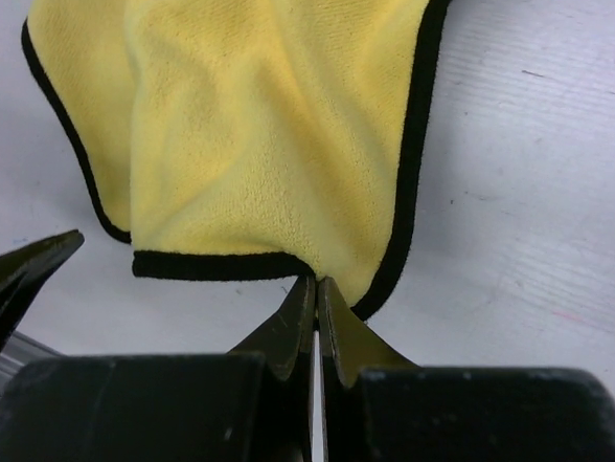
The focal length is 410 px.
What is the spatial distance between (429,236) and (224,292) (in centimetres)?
13.1

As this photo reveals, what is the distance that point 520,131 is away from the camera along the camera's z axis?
0.18 meters

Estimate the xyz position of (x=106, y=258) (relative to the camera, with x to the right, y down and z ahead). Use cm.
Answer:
(-13.9, 1.9, 28.7)

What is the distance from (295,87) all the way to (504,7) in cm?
9.7

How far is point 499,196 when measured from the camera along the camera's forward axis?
0.19 m

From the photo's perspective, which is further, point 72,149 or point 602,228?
point 72,149

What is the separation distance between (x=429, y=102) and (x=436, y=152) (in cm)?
2.5

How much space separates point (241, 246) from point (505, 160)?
0.13 metres

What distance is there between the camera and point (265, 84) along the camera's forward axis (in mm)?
179

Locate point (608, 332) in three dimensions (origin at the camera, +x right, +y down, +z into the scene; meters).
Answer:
(0.146, 0.049, 0.192)

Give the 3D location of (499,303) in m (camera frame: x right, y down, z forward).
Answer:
(0.098, 0.037, 0.206)

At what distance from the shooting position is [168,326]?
0.929 feet

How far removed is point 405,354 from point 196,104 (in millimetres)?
170

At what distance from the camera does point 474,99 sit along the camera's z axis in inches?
7.38

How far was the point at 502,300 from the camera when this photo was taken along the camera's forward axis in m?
0.20

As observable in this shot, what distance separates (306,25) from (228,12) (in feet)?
0.12

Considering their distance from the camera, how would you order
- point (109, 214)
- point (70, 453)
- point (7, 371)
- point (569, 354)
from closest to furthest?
point (70, 453)
point (569, 354)
point (109, 214)
point (7, 371)

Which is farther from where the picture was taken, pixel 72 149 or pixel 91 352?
pixel 91 352

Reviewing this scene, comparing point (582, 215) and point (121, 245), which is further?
point (121, 245)

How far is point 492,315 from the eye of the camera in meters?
0.21

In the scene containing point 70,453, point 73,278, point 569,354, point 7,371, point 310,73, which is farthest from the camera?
point 7,371

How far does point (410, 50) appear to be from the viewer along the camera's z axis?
17.5cm

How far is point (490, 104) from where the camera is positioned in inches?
7.31
